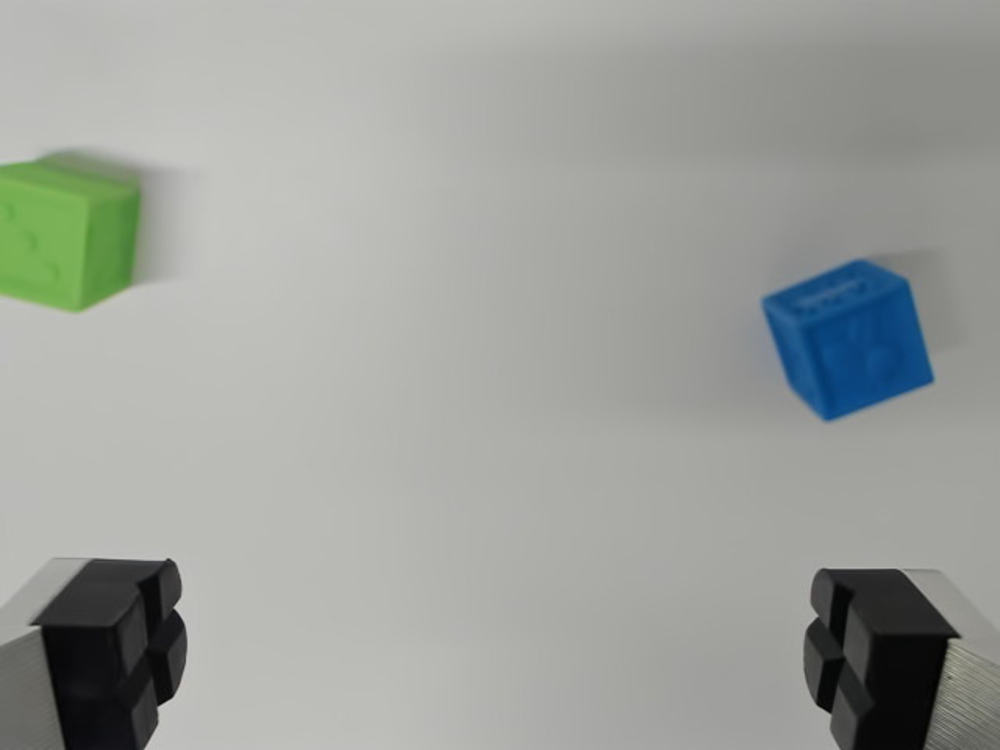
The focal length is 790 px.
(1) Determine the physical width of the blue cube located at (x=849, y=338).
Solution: ~2.7 in
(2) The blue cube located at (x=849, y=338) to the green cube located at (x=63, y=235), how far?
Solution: ~14.4 in
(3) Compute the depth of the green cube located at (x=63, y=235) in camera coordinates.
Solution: ~14.0 in
